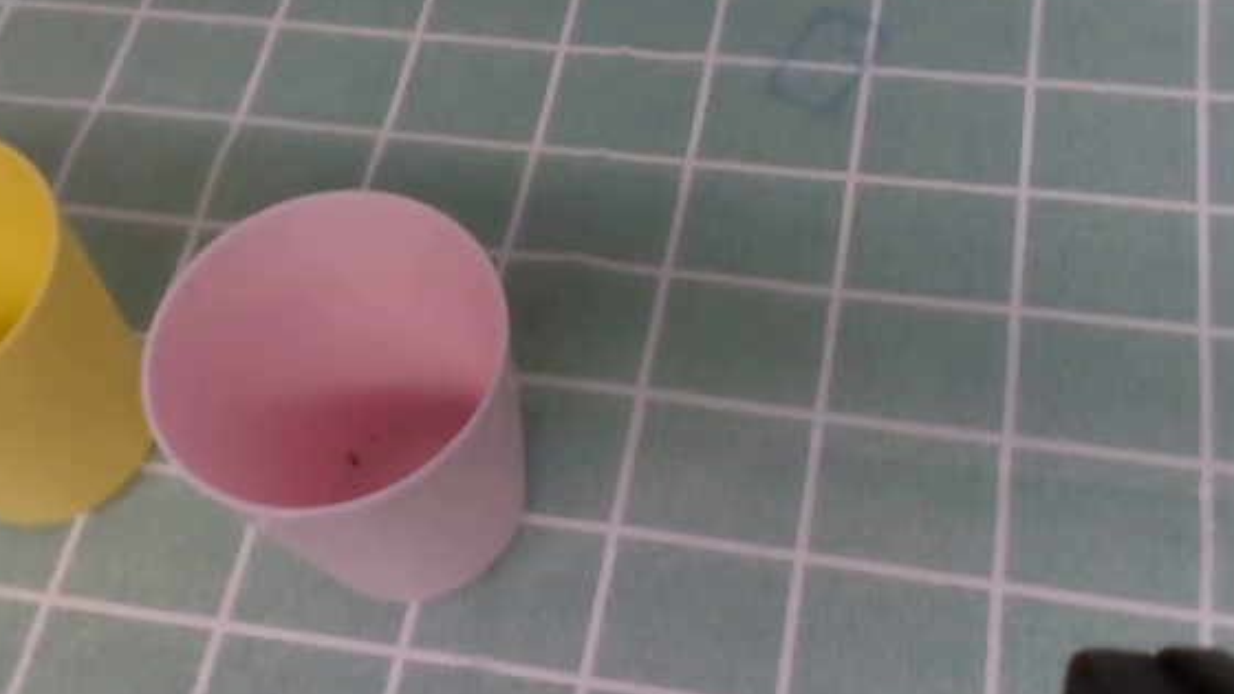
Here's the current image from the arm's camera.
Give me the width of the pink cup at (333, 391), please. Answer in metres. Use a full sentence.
The width across the pink cup at (333, 391) works out to 0.076 m.
